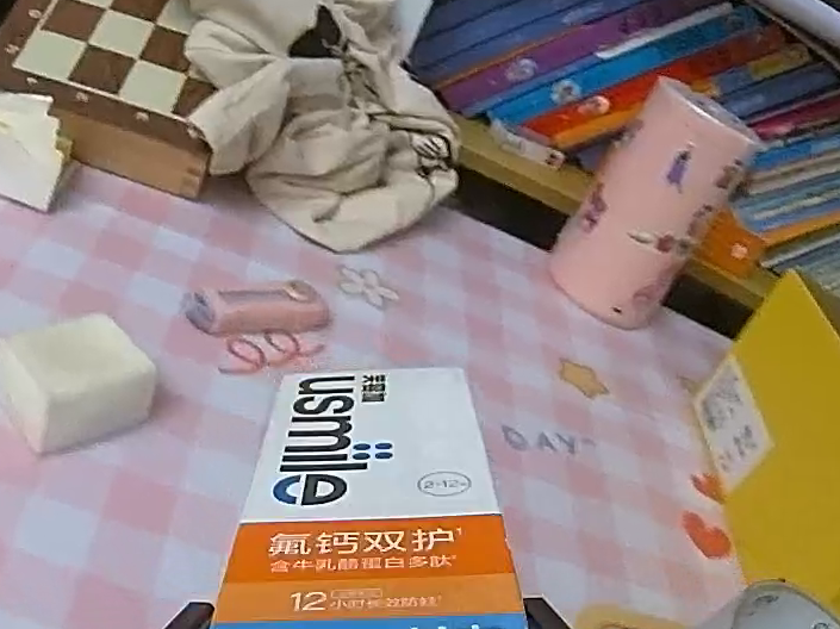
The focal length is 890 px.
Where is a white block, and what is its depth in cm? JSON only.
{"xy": [74, 381], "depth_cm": 31.2}
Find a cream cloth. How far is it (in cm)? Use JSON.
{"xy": [300, 60], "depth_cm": 46.9}
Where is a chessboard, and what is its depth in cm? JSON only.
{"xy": [122, 42], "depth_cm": 46.5}
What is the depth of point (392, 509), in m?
0.148
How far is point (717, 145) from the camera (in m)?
0.522
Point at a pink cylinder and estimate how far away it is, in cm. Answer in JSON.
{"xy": [652, 203], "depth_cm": 55.1}
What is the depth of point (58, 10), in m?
0.458
